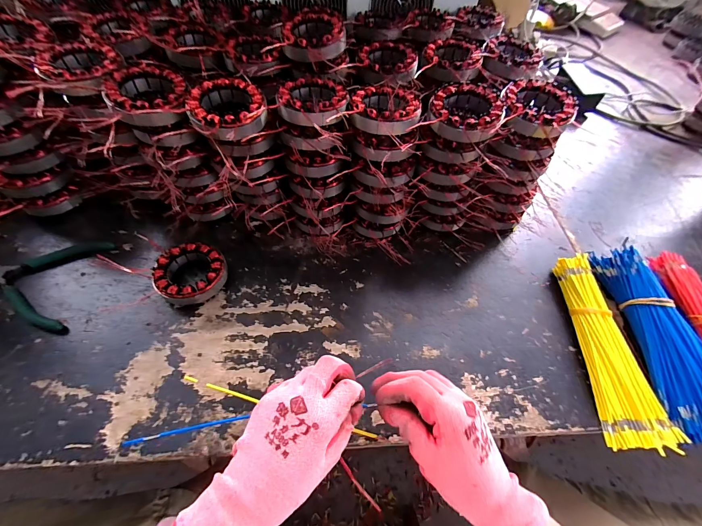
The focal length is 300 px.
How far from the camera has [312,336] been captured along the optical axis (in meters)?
0.378

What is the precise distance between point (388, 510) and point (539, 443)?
17.80 inches

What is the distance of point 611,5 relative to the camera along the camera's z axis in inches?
41.46

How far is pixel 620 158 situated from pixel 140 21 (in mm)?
897

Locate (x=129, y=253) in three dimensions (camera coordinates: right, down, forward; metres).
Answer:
(-0.325, -0.014, 0.438)

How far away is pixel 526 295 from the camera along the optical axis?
0.432 metres

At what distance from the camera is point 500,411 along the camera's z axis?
0.338 meters

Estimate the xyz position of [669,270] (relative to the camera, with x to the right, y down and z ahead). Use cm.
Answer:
(47.1, 1.1, 44.1)

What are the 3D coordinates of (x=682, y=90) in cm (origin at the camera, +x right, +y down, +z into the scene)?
(87.5, -45.6, 78.8)

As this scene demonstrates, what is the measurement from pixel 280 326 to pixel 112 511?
1.038 feet

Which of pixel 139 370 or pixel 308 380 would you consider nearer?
pixel 308 380

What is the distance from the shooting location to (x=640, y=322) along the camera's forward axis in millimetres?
384

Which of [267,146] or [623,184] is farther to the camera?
[623,184]

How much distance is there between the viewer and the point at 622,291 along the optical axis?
413 millimetres

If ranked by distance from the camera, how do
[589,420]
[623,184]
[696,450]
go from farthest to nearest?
[696,450] > [623,184] > [589,420]

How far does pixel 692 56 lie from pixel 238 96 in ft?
4.332

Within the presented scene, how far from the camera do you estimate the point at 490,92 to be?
14.66 inches

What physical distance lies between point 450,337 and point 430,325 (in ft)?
0.098

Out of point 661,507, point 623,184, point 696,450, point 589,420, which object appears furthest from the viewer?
point 696,450

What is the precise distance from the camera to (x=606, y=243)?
486 millimetres

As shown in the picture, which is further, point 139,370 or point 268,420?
point 139,370

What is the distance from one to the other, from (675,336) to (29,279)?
82.0 cm

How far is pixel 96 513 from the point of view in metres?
0.370
